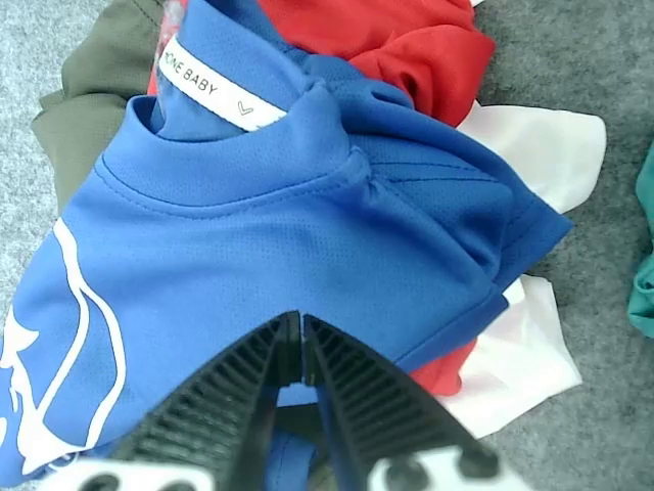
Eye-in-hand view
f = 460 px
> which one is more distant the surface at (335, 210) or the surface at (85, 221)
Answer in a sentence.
Out of the surface at (335, 210) and the surface at (85, 221), the one further from the camera is the surface at (85, 221).
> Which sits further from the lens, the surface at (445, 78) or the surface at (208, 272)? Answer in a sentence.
From the camera's viewpoint, the farther of the surface at (208, 272) and the surface at (445, 78) is the surface at (445, 78).
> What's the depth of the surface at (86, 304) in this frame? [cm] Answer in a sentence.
The distance from the camera to the surface at (86, 304) is 15.9 centimetres.
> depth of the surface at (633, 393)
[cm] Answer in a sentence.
Seen from the camera, the surface at (633, 393) lies at a depth of 22.9 centimetres.
